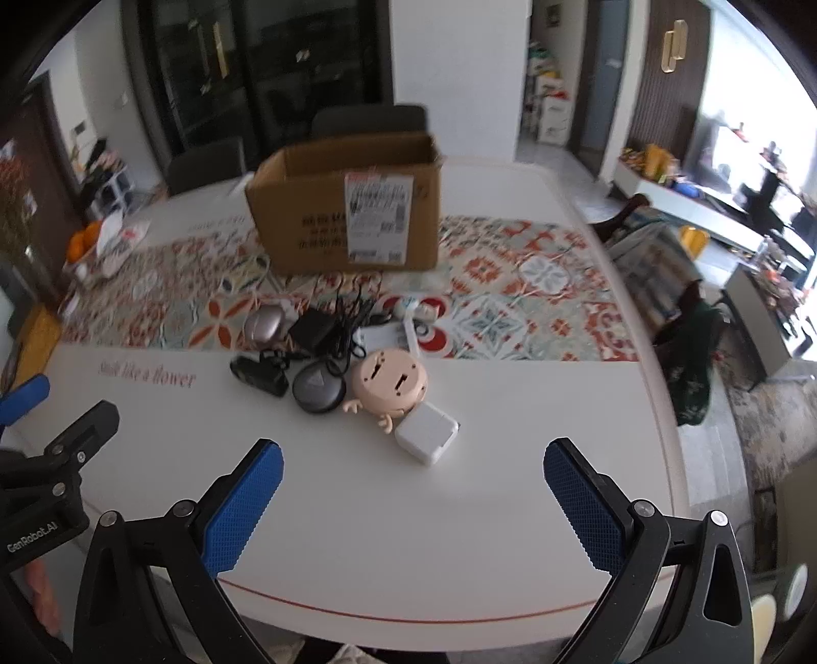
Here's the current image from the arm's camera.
Judging by the image, how wide do you think the charger is?
=> 44 millimeters.
